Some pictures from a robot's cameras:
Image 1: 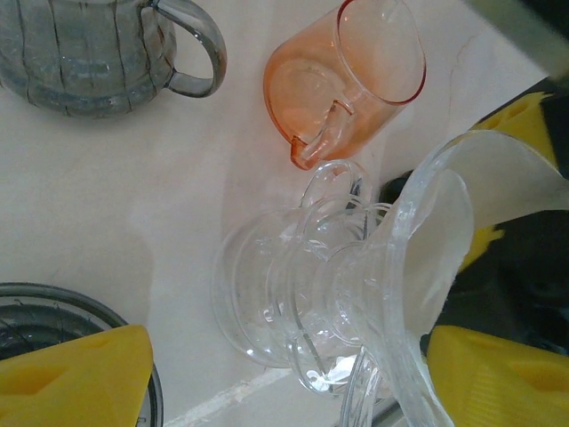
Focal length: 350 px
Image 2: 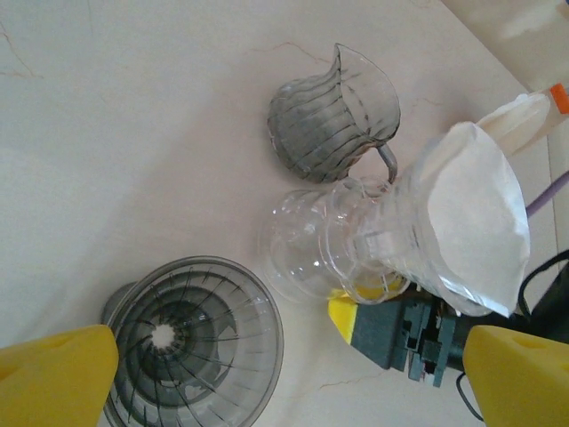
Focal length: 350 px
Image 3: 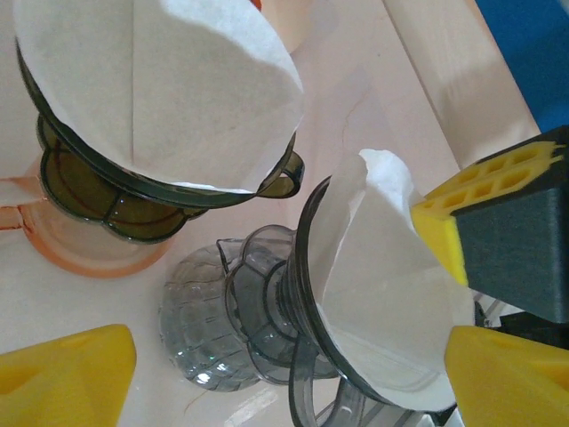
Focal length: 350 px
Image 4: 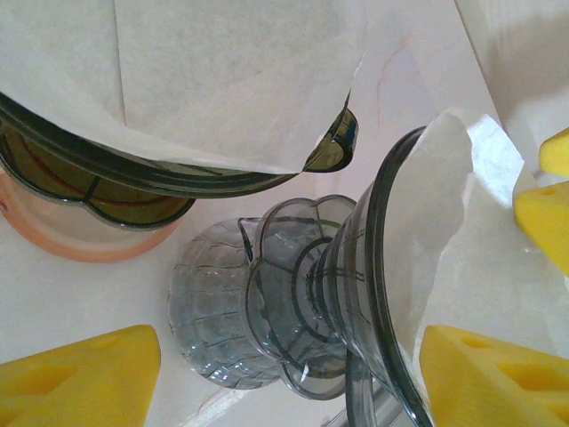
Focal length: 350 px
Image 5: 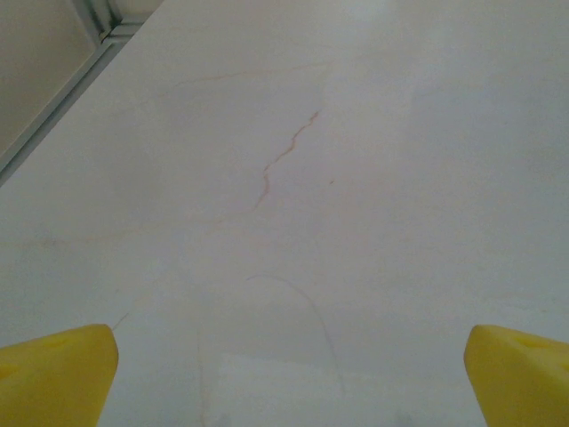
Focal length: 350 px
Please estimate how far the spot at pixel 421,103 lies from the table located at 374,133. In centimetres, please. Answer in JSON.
{"result_cm": 4.8}
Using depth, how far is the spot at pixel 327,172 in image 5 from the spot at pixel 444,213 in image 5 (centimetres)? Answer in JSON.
{"result_cm": 7.1}
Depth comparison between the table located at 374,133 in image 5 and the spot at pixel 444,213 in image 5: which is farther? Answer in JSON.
{"result": "table located at 374,133 in image 5"}
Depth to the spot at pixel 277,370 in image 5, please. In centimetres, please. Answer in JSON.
{"result_cm": 14.8}
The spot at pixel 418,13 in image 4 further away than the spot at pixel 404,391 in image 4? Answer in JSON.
{"result": true}
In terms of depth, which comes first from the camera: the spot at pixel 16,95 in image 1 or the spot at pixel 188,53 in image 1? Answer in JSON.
{"result": "spot at pixel 16,95 in image 1"}
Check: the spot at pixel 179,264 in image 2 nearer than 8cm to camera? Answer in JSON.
{"result": false}
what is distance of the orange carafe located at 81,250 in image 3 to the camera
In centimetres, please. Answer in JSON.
{"result_cm": 23.2}
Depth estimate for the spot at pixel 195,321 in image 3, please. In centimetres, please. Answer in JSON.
{"result_cm": 22.2}
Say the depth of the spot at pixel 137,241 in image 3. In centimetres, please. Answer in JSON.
{"result_cm": 17.9}
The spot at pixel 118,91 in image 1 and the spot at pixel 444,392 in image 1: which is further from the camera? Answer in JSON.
{"result": "spot at pixel 118,91 in image 1"}
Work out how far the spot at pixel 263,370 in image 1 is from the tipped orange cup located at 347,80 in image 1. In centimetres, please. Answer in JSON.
{"result_cm": 19.6}
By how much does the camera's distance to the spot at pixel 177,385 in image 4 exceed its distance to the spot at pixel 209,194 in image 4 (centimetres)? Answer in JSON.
{"result_cm": 13.2}
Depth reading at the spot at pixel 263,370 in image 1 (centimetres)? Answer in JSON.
{"result_cm": 23.9}
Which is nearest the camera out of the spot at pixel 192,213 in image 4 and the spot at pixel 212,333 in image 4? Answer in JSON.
{"result": "spot at pixel 212,333 in image 4"}
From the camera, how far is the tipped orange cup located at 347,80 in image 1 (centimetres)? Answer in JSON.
{"result_cm": 20.7}
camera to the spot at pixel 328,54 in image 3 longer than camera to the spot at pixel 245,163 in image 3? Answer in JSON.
{"result": true}
